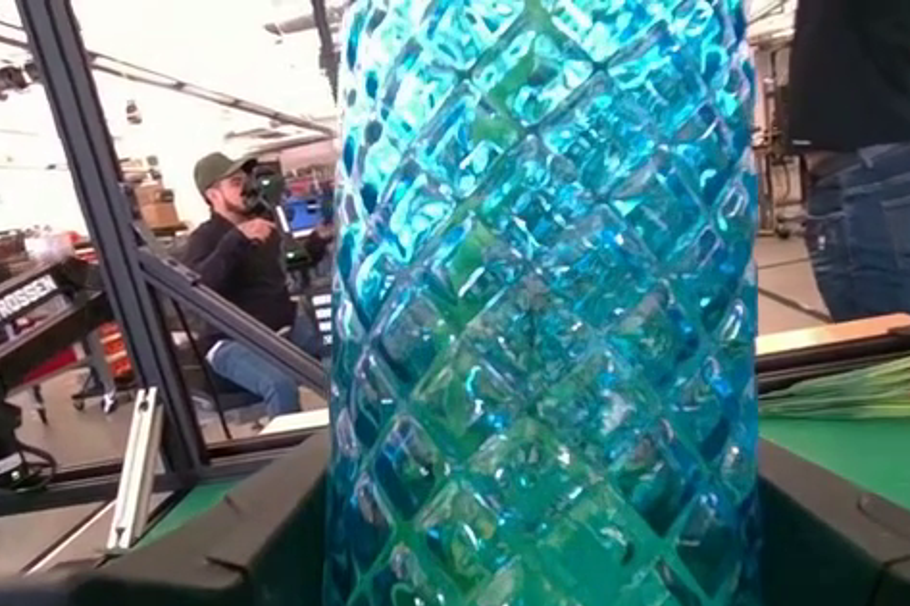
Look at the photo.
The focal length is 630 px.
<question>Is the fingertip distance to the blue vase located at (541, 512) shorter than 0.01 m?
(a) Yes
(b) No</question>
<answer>(b) No</answer>
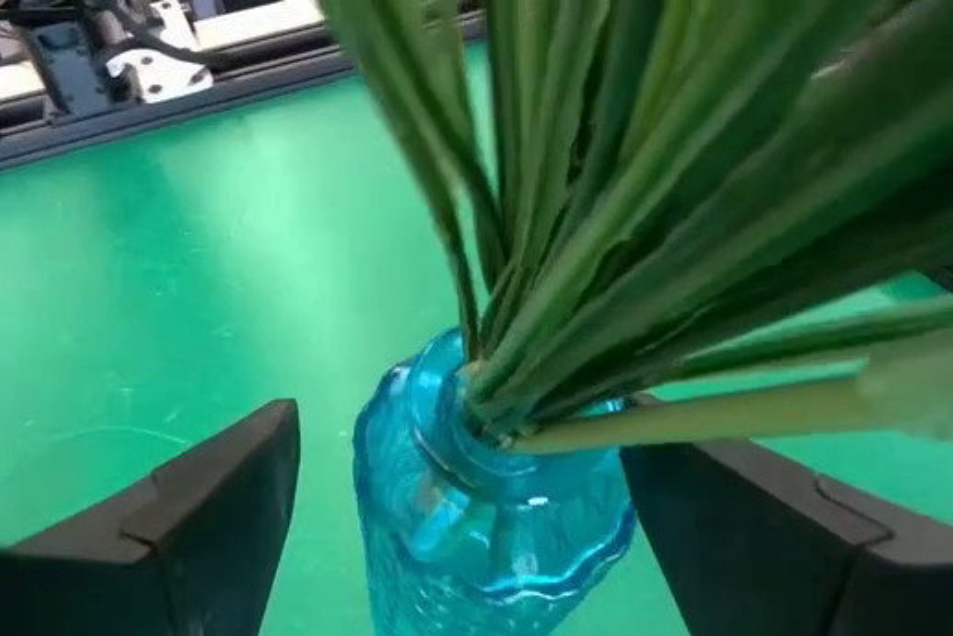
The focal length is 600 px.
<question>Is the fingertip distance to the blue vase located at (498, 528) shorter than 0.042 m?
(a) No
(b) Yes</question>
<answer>(b) Yes</answer>
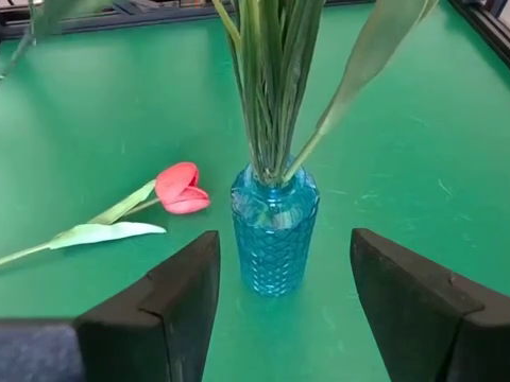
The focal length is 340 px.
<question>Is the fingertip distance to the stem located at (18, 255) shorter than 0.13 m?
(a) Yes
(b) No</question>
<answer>(b) No</answer>
